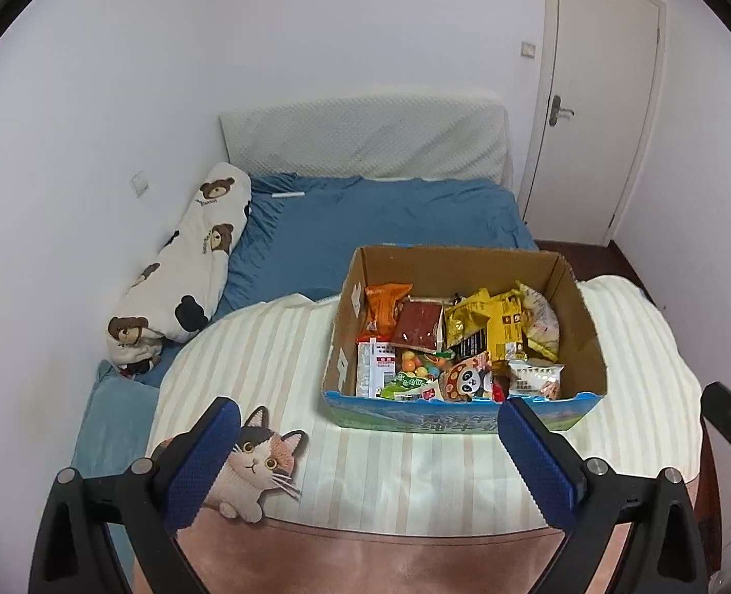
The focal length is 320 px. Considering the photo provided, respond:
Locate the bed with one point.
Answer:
[365,215]

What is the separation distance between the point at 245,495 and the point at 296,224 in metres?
1.137

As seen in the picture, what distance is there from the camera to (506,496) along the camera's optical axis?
11.90 inches

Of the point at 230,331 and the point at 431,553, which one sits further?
the point at 230,331

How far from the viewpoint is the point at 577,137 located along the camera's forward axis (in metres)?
1.342

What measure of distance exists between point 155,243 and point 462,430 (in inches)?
47.24

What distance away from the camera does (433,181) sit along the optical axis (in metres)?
1.490

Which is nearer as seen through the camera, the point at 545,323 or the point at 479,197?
the point at 545,323

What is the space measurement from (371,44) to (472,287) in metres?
1.340

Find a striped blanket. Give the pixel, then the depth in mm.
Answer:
(273, 353), 459 mm

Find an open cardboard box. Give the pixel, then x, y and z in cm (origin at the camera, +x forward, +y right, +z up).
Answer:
(583, 318), at (35.5, 29.7, -2.6)

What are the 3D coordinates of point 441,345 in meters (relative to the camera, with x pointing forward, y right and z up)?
(0.436, 0.107, -0.069)

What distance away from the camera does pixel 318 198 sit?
1.428 metres

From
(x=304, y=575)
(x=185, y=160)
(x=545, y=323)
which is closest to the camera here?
(x=304, y=575)

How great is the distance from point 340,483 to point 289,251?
38.52 inches

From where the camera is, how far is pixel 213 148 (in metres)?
1.356

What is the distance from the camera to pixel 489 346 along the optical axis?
0.406 meters

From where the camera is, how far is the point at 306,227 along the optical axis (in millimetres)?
1284

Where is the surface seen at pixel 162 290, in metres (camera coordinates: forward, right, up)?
(0.864, -0.652, 0.026)

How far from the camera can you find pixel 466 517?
29.4 cm
